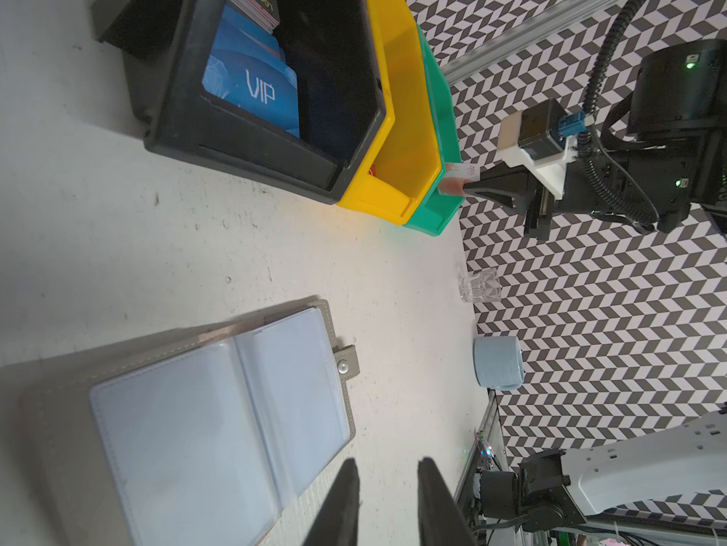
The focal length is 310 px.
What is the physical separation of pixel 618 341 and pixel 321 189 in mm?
752

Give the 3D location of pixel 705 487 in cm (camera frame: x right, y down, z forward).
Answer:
(39.0, 22.7, 30.8)

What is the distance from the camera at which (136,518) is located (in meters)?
0.114

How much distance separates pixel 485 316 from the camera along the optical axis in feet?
2.490

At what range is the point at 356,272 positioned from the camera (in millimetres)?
291

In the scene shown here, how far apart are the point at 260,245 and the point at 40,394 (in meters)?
0.115

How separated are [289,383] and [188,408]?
0.054 meters

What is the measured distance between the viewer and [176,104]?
4.80 inches

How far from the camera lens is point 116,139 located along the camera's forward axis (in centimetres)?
14.0

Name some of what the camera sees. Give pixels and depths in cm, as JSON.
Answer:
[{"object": "glossy blue card", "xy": [253, 90], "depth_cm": 18.9}]

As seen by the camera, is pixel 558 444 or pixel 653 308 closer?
pixel 653 308

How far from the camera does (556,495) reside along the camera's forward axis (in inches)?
15.30

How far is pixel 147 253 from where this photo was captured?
140mm

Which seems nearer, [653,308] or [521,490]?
[521,490]

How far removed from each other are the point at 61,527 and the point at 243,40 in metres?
0.221

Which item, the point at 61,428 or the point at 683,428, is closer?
the point at 61,428

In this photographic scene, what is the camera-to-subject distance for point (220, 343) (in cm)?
15.2

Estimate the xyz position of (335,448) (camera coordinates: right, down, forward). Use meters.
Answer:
(-0.019, 0.113, 0.203)
